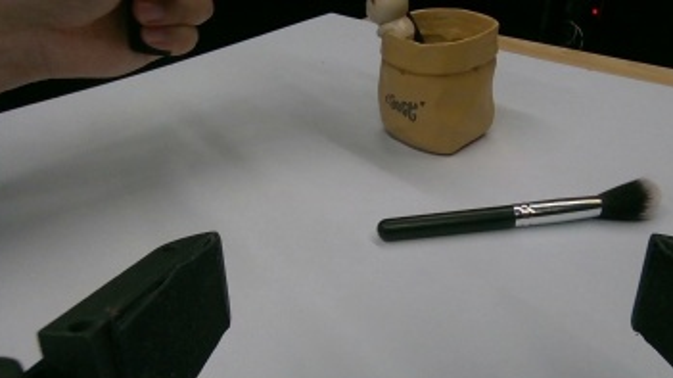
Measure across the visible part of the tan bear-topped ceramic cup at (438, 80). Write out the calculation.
Physical size ≈ 7.5 cm
Edges: (380, 77), (491, 83)
Size in the image = √((491 − 380)² + (83 − 77)²) = 111 px
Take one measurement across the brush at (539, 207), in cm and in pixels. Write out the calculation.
Physical size ≈ 14.5 cm
Edges: (381, 221), (658, 198)
Size in the image = √((658 − 381)² + (221 − 198)²) = 278 px
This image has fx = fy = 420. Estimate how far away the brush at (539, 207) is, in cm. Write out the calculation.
Depth = focal length × physical size ÷ size in the image = 420 × 14.5 ÷ 278 = 21.9 cm
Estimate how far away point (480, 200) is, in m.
0.252
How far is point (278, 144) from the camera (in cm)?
32.6
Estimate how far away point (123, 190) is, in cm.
29.4
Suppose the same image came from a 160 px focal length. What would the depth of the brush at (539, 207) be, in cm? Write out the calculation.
Depth = focal length × physical size ÷ size in the image = 160 × 14.5 ÷ 278 = 8.3 cm
